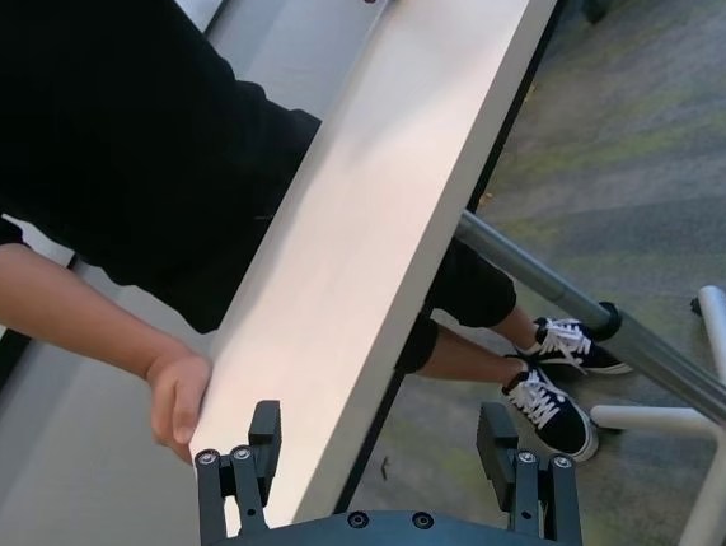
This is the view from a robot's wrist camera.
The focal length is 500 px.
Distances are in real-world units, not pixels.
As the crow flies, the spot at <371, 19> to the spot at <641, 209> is 96.9 cm.
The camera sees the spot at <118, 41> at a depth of 52.3 cm.
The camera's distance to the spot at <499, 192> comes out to 165.2 cm.
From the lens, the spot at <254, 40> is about 138.8 cm away.
